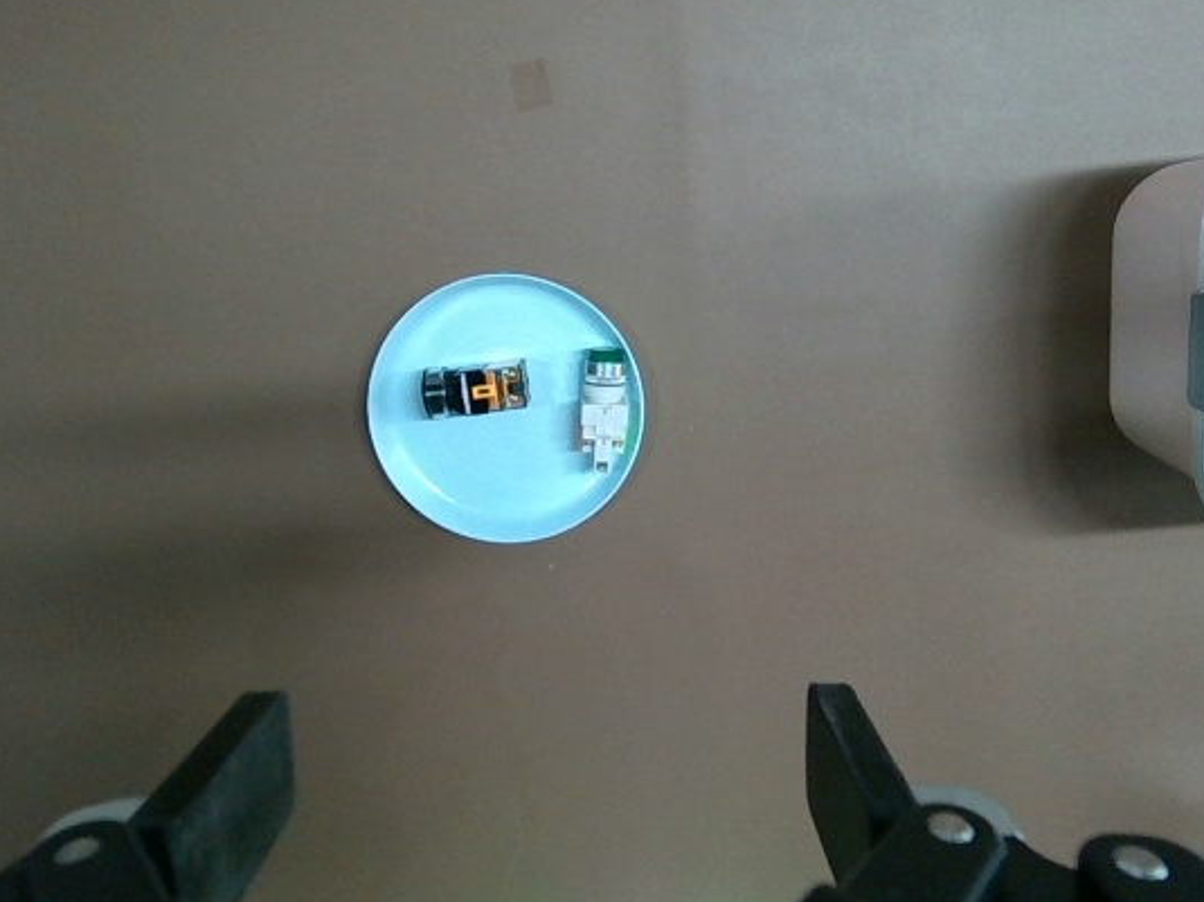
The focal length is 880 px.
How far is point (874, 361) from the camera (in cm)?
60.3
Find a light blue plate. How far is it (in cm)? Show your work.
Position in the image: (505, 477)
Edge pixels: (367, 409), (642, 409)
Apparent span = 642 − 367 = 275 px
True span ≈ 18.5 cm
Depth = focal length × true span ÷ apparent span = 880 × 18.5 ÷ 275 = 59.2 cm
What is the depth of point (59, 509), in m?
0.610
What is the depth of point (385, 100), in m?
0.565
